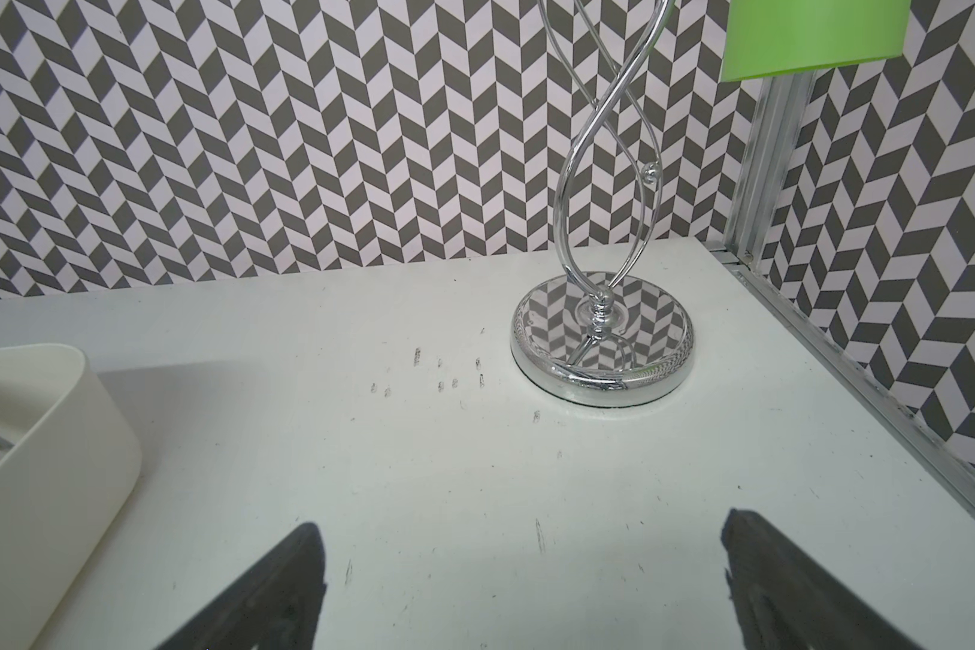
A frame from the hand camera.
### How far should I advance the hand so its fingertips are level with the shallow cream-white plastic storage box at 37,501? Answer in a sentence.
Ignoring sideways offset, the shallow cream-white plastic storage box at 37,501 is ahead of the fingertips along the tool axis by 6cm.

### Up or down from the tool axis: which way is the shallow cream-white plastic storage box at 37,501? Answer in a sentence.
To aim directly at the shallow cream-white plastic storage box at 37,501, the end effector must shift, in its own frame, down.

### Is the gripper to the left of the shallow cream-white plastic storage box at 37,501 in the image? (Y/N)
N

